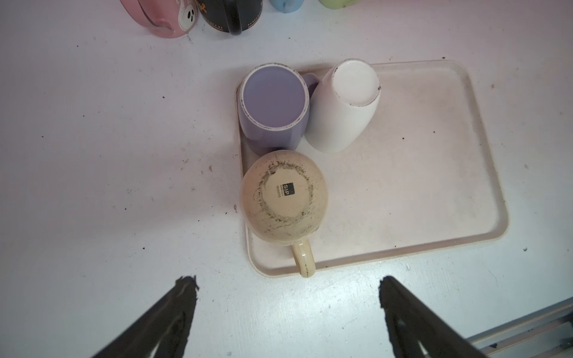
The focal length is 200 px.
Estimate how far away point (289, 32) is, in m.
0.331
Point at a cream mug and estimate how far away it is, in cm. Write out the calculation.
Position in the image: (283, 188)
Edges: (240, 203), (323, 218)
Size in the image = sqrt((323 - 240)^2 + (218 - 203)^2) = 84 px
Real size: about 8.6 cm
Depth = focal length * real size / size in the image = 200 * 8.6 / 84 = 20.5 cm
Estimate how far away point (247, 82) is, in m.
0.212
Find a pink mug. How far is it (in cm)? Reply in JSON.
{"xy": [168, 16], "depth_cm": 27.5}
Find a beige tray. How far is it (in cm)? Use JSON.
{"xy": [416, 197], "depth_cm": 29.7}
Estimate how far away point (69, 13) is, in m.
0.306
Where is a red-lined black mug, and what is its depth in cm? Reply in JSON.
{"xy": [231, 15], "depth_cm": 24.0}
